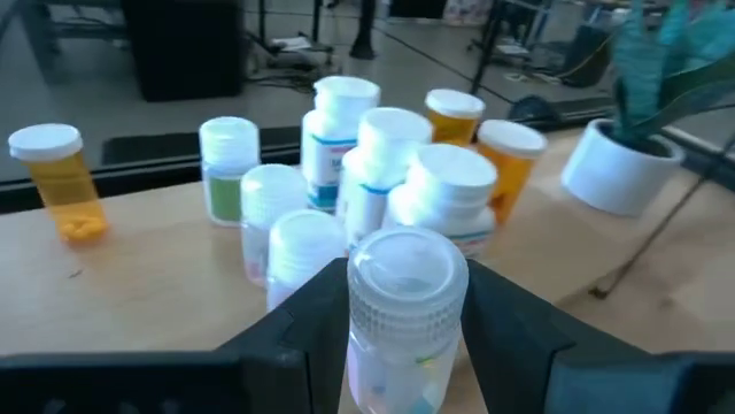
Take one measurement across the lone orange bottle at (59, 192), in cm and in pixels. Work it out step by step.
Real size ≈ 6.5 cm
Edge pixels: (39, 124), (75, 242)
Size in pixels = √((75 − 39)² + (242 − 124)²) = 123 px
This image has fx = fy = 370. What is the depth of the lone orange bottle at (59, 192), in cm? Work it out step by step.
Distance from the camera = focal length × real size / size in pixels = 370 × 6.5 / 123 = 19.6 cm
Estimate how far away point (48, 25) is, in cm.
229.7
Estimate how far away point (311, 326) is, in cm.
6.6
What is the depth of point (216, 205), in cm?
22.6
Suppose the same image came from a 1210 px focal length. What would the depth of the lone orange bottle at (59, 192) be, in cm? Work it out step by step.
Distance from the camera = focal length × real size / size in pixels = 1210 × 6.5 / 123 = 63.9 cm
